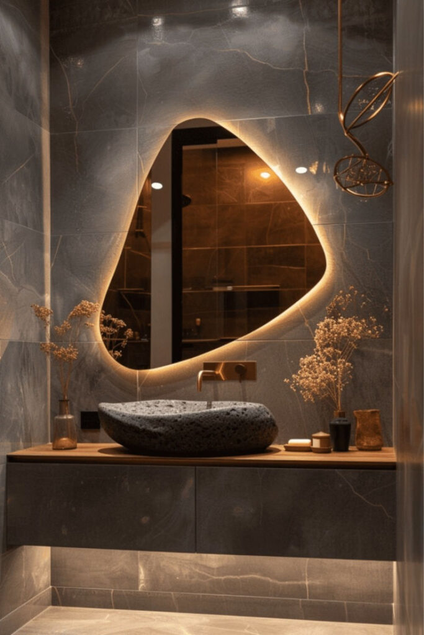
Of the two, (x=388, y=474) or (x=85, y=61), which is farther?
(x=85, y=61)

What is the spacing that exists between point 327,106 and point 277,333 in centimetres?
91

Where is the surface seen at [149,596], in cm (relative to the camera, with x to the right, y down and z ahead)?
(-25, 113, 282)

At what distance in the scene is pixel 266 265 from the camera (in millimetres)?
2771

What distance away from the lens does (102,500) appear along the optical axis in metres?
2.45

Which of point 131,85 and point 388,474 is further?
point 131,85

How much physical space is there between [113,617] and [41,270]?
1419 millimetres

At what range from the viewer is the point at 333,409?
270 centimetres

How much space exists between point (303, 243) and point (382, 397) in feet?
2.19

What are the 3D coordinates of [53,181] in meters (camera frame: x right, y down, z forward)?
(-0.67, -0.58, 2.96)

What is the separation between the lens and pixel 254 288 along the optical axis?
109 inches

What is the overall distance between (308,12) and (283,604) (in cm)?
233

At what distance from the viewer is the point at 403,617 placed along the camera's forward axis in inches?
57.2

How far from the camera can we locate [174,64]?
9.45 feet

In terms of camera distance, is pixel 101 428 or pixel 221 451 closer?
pixel 221 451

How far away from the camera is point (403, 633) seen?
4.61 feet

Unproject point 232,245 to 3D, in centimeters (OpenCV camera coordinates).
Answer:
(8, -29, 280)

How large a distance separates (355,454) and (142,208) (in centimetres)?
130

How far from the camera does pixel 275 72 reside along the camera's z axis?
9.16 ft

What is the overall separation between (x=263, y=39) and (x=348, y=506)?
1.83m

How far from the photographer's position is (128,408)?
2.58 m
